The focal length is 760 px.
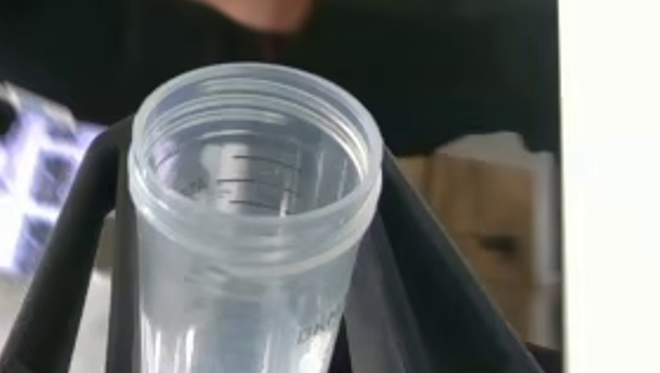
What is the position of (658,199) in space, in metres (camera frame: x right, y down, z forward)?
(0.119, 0.005, 0.312)

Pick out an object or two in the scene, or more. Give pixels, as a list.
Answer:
- tube (243, 300)

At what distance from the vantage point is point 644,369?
0.303m

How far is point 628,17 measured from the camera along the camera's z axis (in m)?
0.354

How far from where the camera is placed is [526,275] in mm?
1830

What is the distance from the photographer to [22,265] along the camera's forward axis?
105.67 inches

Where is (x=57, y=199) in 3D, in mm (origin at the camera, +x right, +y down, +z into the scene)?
(-1044, 51, 2800)

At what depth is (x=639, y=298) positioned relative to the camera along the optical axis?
31.1cm

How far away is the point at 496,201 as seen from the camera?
203.4cm

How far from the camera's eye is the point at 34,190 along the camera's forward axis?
9.130ft

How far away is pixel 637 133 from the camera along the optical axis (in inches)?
13.04
